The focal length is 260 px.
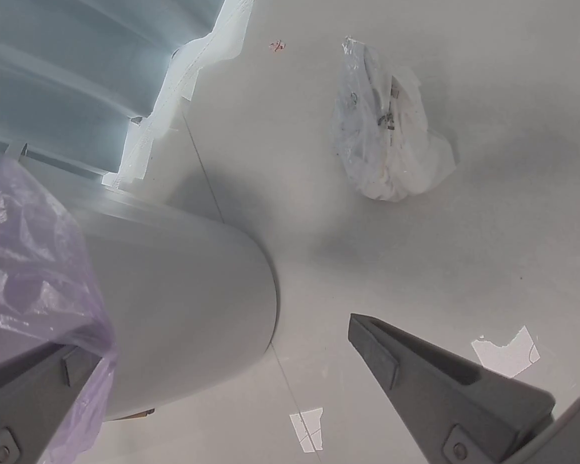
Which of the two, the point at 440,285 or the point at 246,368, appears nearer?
the point at 440,285

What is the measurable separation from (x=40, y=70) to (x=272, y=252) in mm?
504

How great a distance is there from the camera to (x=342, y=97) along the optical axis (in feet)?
0.668

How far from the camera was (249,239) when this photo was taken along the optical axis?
29.0 cm

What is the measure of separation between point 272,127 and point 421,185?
0.196 meters

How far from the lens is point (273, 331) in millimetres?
257

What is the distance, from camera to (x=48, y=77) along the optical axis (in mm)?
278

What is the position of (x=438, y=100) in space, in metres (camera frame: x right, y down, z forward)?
(0.137, -0.110, 0.202)

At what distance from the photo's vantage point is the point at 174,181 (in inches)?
16.54

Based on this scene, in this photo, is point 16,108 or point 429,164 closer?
point 429,164

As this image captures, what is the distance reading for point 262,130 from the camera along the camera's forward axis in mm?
319

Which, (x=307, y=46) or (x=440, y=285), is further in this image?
(x=307, y=46)

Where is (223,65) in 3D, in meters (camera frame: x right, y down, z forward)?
(-0.111, -0.299, 0.396)

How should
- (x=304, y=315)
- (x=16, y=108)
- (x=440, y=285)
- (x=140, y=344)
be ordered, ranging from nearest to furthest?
1. (x=140, y=344)
2. (x=440, y=285)
3. (x=304, y=315)
4. (x=16, y=108)

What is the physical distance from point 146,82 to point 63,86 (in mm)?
194

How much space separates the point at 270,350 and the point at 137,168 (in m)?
0.497

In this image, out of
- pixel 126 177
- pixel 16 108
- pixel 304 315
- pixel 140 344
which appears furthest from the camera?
pixel 126 177

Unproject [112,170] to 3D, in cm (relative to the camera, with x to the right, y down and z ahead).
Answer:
(-42.2, -14.1, 51.4)

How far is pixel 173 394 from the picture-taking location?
17.1 centimetres

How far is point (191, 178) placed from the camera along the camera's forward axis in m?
0.391

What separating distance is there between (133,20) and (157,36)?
6.1 centimetres

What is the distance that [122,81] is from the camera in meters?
0.384

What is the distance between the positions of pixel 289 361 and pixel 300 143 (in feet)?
0.756
